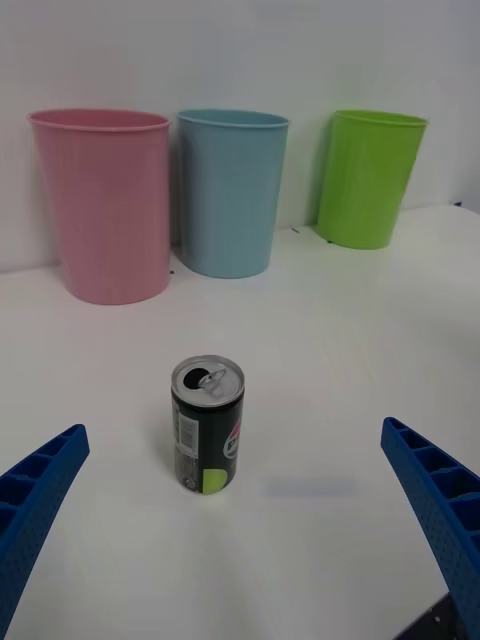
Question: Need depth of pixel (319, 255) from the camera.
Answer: approx. 28 inches

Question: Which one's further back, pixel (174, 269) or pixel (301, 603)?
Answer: pixel (174, 269)

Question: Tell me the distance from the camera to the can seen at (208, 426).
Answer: approx. 11 inches

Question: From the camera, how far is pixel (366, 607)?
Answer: approx. 10 inches

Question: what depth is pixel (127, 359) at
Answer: approx. 17 inches

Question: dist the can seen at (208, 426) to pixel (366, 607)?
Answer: approx. 6 inches

